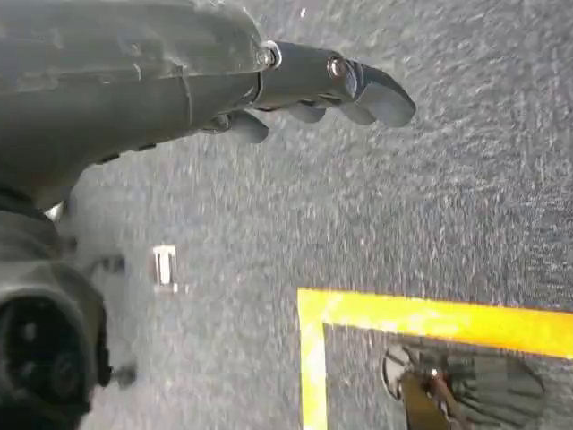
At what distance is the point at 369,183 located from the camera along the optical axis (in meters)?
0.587

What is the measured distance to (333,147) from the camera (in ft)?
2.049

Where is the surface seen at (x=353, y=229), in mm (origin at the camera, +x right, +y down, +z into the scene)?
(108, 24, 610)

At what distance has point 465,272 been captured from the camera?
1.645 feet

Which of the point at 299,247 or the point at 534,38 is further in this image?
the point at 299,247

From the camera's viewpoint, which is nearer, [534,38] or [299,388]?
[534,38]

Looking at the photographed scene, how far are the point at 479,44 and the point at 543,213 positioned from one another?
0.758 feet

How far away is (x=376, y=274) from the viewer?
0.586 m

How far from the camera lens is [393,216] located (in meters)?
0.565

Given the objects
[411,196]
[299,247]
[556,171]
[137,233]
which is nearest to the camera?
[556,171]

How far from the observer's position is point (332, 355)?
0.640m

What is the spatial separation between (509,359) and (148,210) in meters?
0.821

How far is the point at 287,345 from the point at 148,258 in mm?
450

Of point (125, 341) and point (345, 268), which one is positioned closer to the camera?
point (345, 268)

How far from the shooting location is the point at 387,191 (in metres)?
0.568

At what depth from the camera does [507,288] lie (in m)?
0.469

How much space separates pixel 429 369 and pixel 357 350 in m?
0.122

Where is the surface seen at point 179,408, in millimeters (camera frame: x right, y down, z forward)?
(-246, 450, 903)

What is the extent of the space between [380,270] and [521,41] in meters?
0.358

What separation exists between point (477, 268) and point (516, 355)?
11.8cm

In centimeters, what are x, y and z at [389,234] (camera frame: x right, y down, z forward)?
(15.6, 2.9, 57.0)

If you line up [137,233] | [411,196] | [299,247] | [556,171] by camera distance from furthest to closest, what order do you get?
[137,233] → [299,247] → [411,196] → [556,171]

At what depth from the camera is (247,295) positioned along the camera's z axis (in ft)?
2.520
